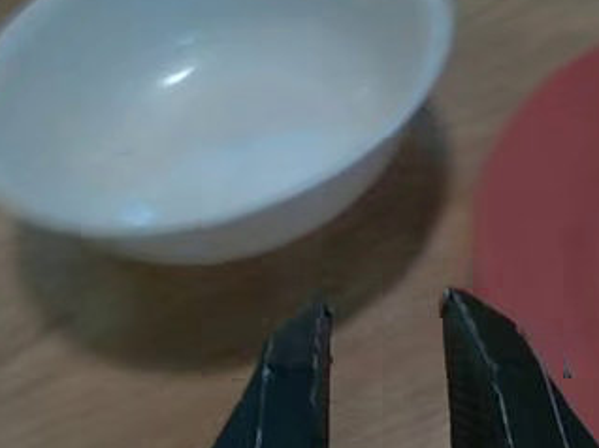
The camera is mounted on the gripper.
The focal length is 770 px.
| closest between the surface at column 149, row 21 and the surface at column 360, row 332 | surface at column 360, row 332 |
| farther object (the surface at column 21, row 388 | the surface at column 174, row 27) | surface at column 174, row 27 |
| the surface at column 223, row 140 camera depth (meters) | 0.28 |
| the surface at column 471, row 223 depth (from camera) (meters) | 0.22 |
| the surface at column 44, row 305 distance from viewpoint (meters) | 0.26 |
